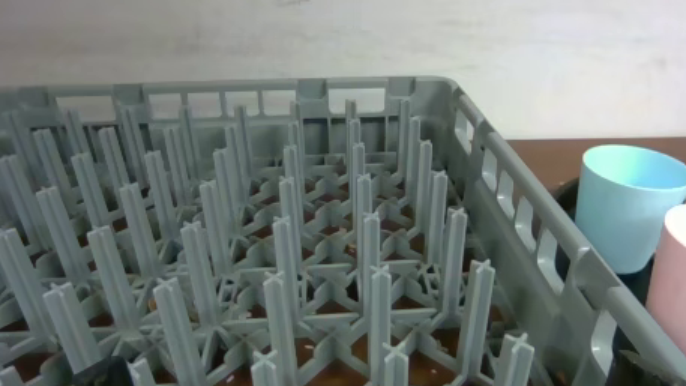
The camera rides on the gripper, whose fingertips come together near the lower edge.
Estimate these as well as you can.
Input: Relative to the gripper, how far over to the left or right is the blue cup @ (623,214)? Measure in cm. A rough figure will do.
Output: Roughly 18 centimeters right.
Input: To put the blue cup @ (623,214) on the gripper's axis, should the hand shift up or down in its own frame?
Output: It's down.
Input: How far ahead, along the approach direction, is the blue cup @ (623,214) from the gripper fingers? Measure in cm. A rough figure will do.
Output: That'd be 25 centimeters.
